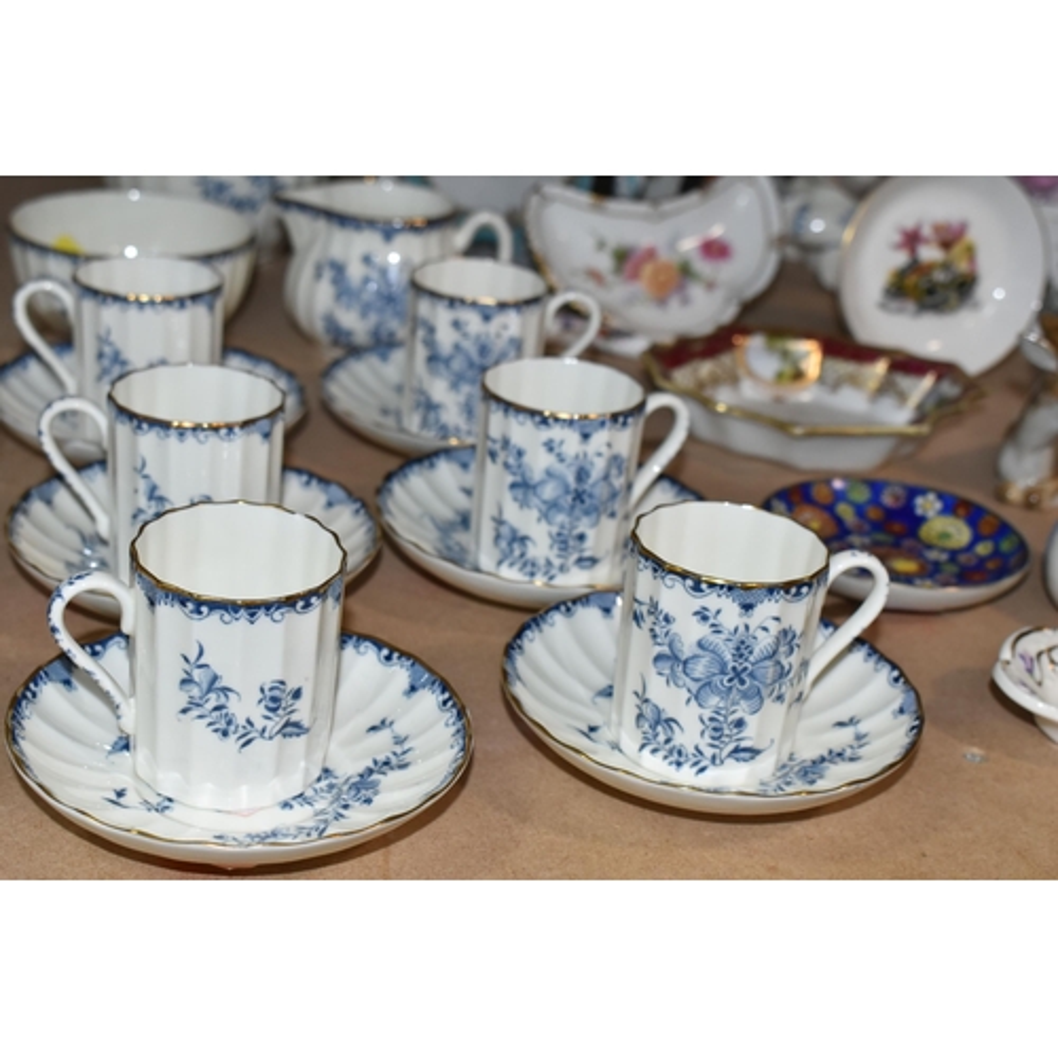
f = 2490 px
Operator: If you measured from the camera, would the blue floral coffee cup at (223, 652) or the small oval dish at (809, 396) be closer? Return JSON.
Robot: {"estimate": "blue floral coffee cup"}
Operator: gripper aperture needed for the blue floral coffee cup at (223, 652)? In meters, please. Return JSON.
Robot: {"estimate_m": 0.076}
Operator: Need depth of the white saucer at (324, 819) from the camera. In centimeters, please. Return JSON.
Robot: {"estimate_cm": 68.8}
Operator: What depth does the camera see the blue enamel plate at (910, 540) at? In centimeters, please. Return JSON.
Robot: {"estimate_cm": 84.2}
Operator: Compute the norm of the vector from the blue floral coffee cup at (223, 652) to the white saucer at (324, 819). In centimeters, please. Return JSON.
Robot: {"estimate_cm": 5.6}
